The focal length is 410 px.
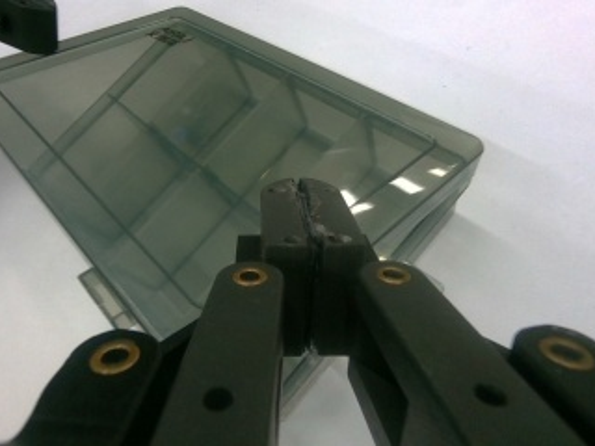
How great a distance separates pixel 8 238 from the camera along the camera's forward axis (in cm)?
26.2

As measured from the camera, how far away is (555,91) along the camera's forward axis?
20.7 centimetres

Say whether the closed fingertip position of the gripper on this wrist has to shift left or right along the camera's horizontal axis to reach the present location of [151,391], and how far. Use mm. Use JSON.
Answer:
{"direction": "left", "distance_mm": 21}

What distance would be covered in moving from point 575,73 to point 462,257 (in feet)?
0.368

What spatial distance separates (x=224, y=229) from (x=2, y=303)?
15.5 centimetres

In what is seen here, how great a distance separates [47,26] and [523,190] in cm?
23.2

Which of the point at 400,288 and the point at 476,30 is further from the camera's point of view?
the point at 476,30

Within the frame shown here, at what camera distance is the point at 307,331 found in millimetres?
89

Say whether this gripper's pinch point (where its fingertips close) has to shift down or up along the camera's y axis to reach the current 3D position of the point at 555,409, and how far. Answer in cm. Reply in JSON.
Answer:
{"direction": "down", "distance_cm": 1.8}

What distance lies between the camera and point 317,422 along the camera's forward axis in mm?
170

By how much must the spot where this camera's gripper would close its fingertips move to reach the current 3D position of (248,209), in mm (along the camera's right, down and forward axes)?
(-28, -14, 107)

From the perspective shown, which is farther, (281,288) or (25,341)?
(25,341)

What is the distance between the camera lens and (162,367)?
6.1cm

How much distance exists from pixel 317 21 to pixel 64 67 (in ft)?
0.550

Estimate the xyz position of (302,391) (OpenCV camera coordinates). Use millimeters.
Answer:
(2, 72, 174)

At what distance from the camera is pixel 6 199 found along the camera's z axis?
0.919 feet

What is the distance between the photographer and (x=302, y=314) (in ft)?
0.284

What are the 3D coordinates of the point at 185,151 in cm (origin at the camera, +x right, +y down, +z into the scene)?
(-6.8, -4.3, 23.9)

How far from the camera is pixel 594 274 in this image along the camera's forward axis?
17.0 centimetres

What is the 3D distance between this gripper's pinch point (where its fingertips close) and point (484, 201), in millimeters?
119

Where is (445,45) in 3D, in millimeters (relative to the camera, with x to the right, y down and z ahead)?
(84, -102, 237)

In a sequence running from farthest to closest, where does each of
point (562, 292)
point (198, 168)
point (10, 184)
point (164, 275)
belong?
point (10, 184)
point (198, 168)
point (164, 275)
point (562, 292)

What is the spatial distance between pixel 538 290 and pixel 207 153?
0.179 meters

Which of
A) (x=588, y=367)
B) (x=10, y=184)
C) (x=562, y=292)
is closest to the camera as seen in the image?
(x=588, y=367)

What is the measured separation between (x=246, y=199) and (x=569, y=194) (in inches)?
5.98

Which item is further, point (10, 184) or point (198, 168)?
point (10, 184)

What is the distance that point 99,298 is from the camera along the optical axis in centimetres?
22.2
